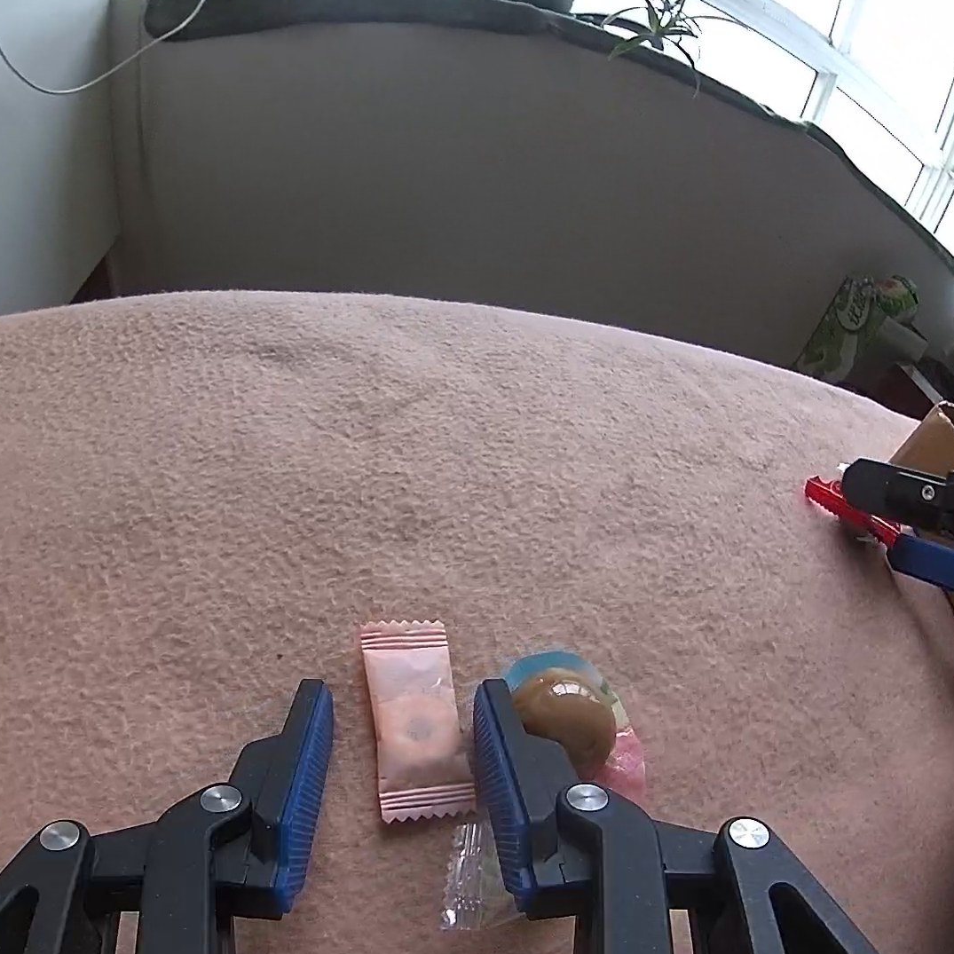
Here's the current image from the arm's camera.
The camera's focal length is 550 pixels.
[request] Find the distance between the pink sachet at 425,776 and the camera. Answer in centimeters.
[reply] 11.5
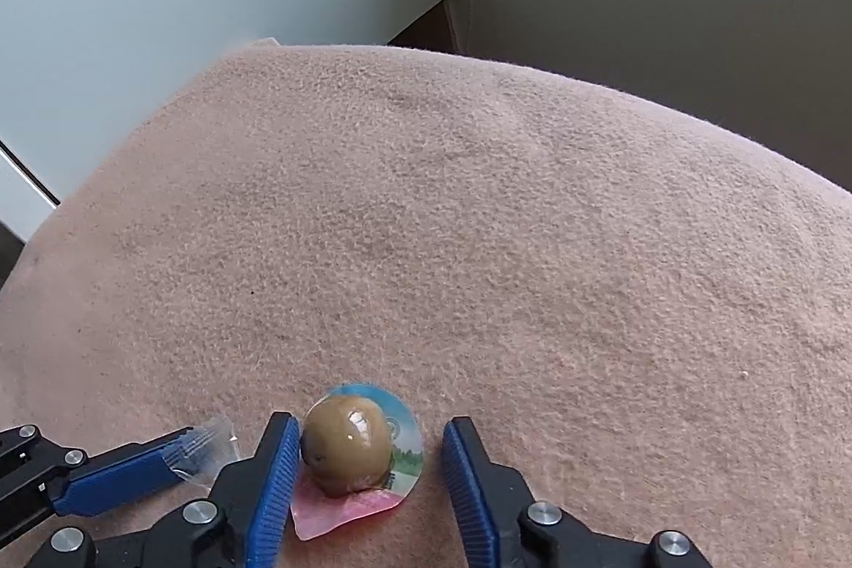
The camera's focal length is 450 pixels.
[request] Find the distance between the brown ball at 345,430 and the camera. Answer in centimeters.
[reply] 11.7
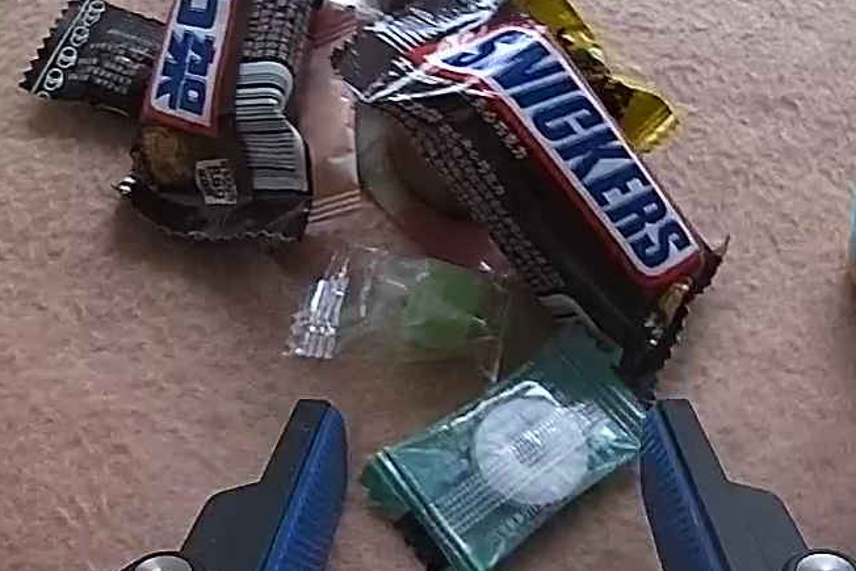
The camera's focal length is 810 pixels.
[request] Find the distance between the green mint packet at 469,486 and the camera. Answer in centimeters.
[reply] 12.0
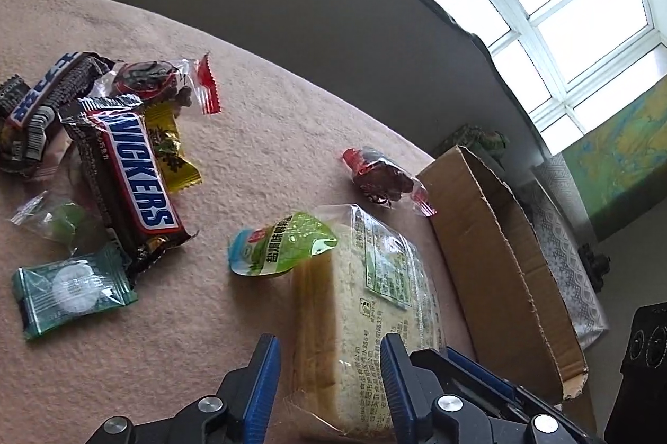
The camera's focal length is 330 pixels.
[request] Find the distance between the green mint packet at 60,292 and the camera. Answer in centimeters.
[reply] 8.2
